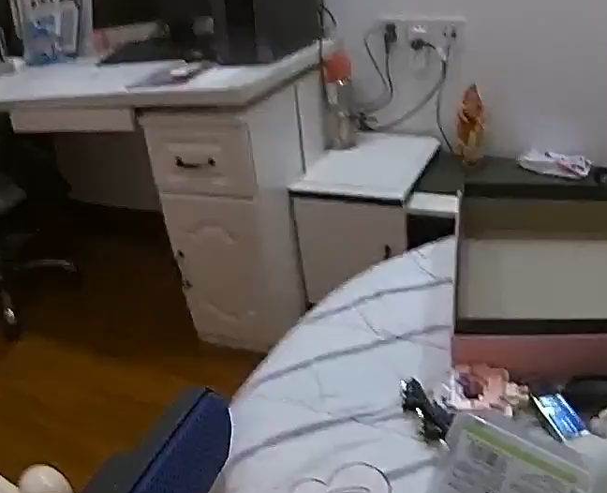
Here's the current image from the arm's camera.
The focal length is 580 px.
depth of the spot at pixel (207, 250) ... 1.47 metres
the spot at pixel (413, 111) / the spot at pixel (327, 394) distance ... 1.32 metres
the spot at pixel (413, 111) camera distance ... 1.61 metres
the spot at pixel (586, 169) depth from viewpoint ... 1.38 metres
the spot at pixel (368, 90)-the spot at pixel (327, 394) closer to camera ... the spot at pixel (327, 394)
